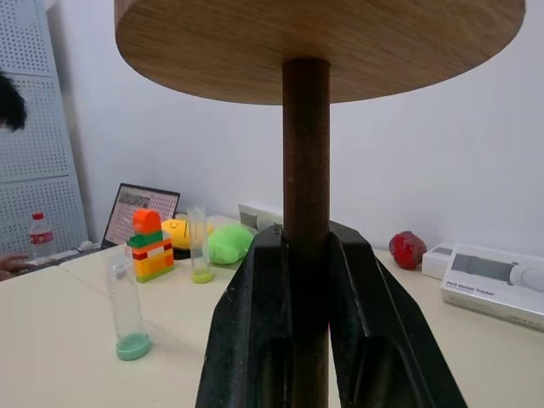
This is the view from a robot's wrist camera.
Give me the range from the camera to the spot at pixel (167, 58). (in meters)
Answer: 0.083 meters
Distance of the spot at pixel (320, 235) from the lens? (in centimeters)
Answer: 8.3 centimeters
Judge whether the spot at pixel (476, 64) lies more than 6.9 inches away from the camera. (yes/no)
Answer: No
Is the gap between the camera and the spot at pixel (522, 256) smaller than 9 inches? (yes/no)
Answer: No
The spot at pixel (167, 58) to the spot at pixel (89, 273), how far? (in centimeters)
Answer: 60.7 centimeters
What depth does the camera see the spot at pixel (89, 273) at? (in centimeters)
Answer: 59.0 centimeters
